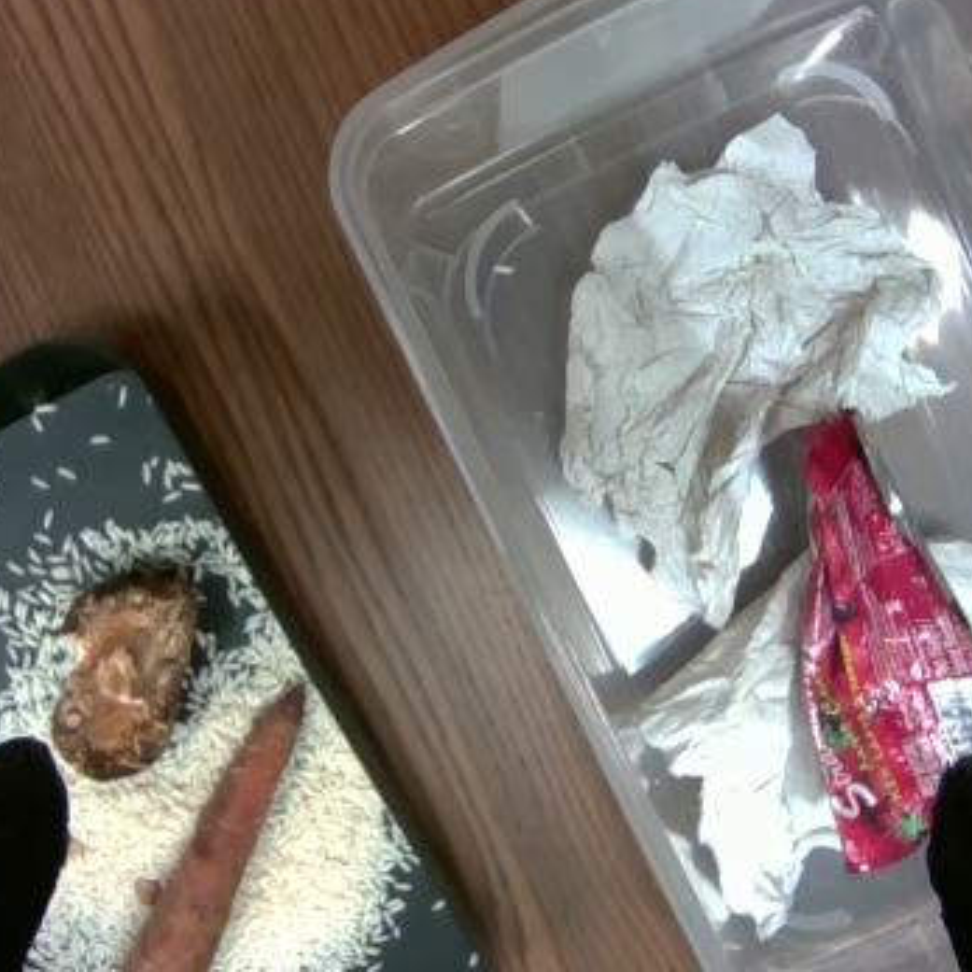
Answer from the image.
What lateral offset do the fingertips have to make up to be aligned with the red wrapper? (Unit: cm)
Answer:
Right: 12 cm.
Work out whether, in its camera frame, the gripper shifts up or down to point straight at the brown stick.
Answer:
Down.
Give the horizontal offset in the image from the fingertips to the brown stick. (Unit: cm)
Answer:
Left: 10 cm.
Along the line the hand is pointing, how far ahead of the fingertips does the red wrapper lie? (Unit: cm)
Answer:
14 cm.
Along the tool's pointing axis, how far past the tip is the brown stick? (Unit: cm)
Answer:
12 cm.
